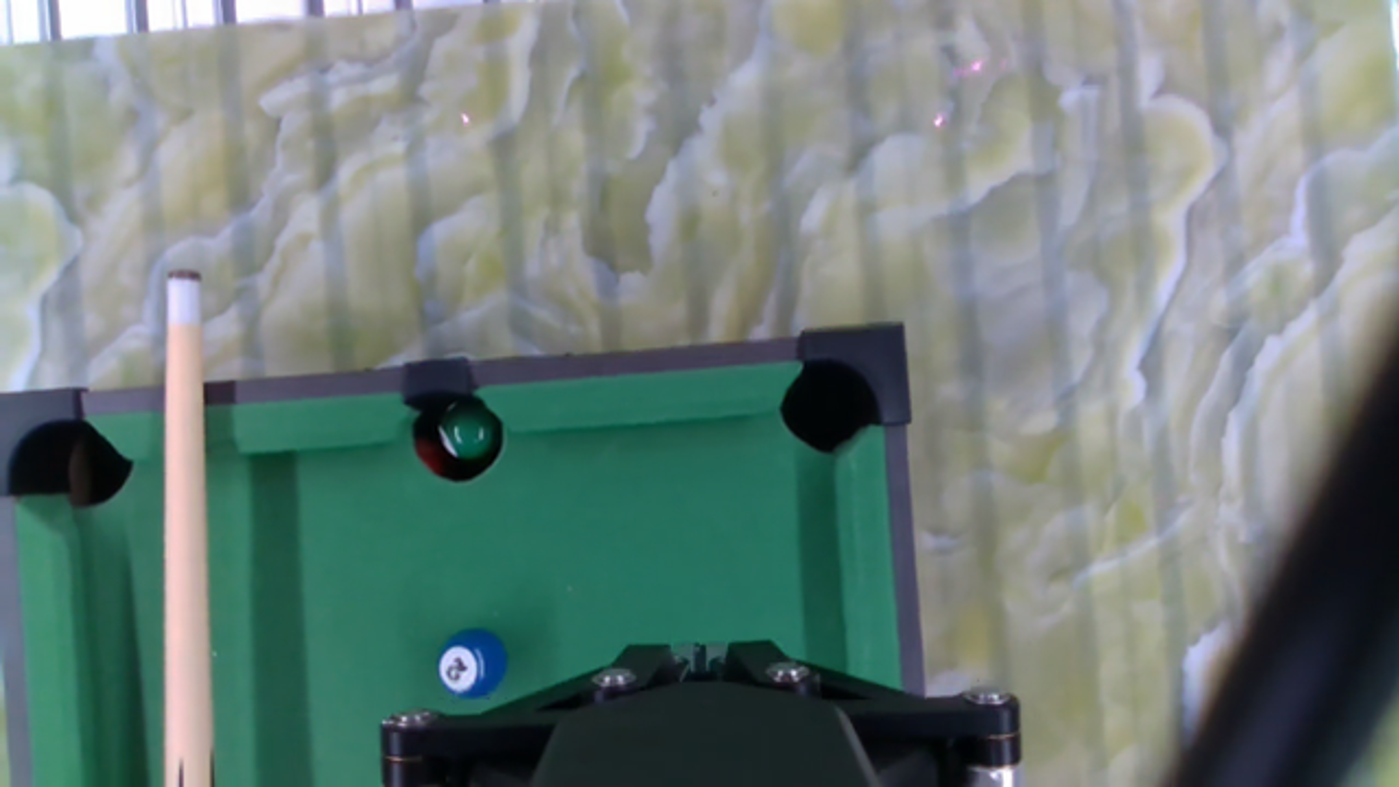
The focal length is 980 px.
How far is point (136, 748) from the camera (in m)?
0.376
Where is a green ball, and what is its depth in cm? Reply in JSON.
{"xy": [468, 429], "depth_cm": 38.3}
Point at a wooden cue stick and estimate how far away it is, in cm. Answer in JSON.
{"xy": [186, 495], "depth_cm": 34.9}
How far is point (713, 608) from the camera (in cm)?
37.7
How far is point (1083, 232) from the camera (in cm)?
43.6
